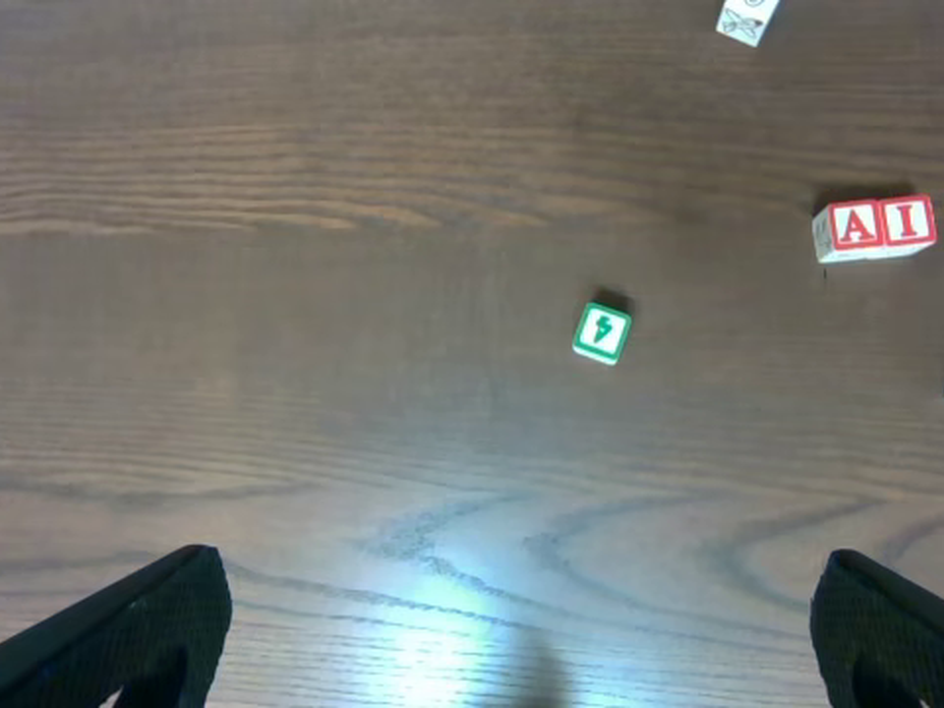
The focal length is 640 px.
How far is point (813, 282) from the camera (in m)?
0.413
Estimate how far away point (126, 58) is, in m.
0.489
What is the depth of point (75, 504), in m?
0.457
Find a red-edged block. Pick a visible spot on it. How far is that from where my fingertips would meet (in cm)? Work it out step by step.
Where the fingertips would meet: at (506, 580), depth ≈ 9.5 cm
Red-edged block: at (909, 225), depth ≈ 38.0 cm
Forward = object depth - fingertip depth = 38.0 - 9.5 = 28.5 cm
Right of the fingertips ≈ 23.8 cm
Down from the fingertips ≈ -11.1 cm
Distance = sqrt(forward^2 + right^2 + down^2) = sqrt(28.5^2 + 23.8^2 + (-11.1)^2) = 38.8 cm
